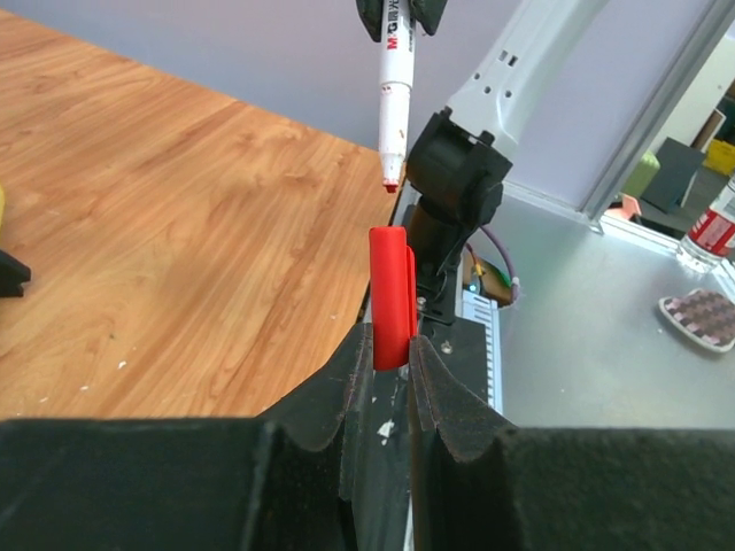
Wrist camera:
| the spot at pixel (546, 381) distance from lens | 44.0 cm |
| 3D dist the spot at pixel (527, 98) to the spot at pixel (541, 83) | 1.7 cm |
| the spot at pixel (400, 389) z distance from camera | 38.4 cm |
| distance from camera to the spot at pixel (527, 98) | 40.8 cm |
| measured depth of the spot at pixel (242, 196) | 52.7 cm |
